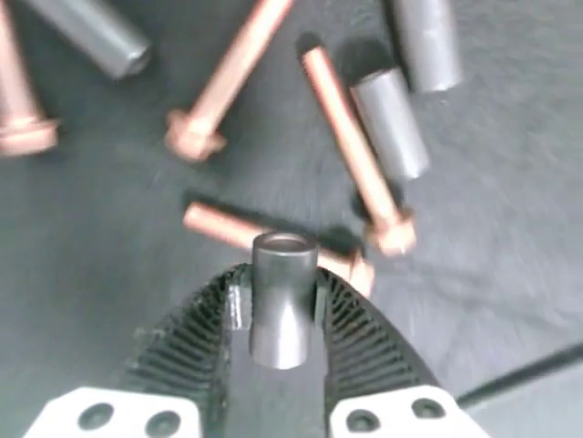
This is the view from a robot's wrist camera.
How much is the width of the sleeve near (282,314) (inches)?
0.7 inches.
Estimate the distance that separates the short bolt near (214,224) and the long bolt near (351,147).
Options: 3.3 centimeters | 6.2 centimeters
6.2 centimeters
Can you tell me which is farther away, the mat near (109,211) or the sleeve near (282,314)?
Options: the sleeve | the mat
the mat
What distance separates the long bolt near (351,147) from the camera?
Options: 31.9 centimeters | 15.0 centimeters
15.0 centimeters
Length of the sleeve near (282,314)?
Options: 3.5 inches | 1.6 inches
1.6 inches
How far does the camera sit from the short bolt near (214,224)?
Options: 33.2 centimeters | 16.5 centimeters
16.5 centimeters
